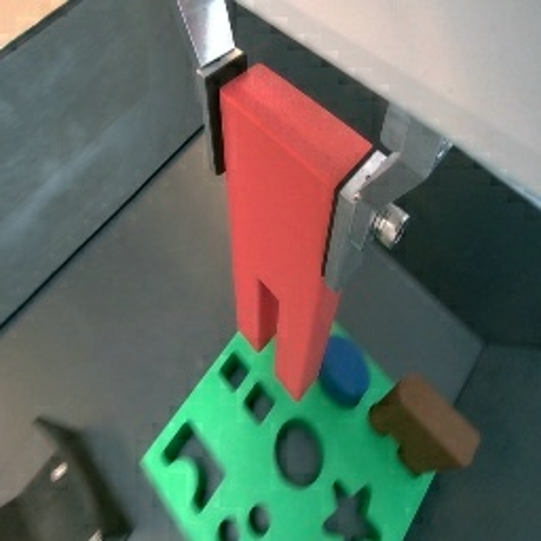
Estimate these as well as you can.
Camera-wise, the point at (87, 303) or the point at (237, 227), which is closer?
the point at (237, 227)

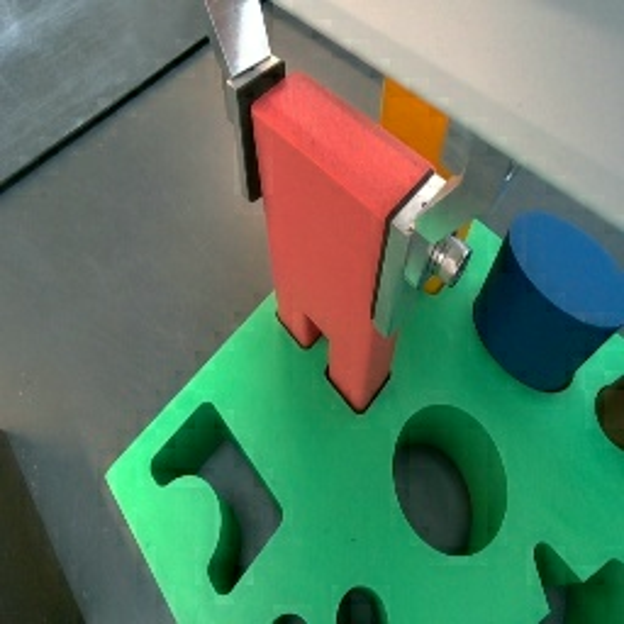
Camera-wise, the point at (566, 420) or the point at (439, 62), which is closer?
the point at (439, 62)

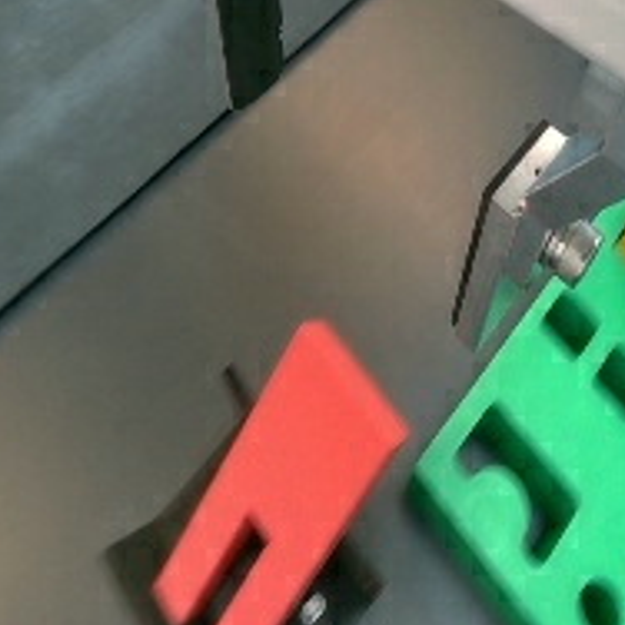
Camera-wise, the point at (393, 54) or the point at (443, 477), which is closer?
the point at (443, 477)

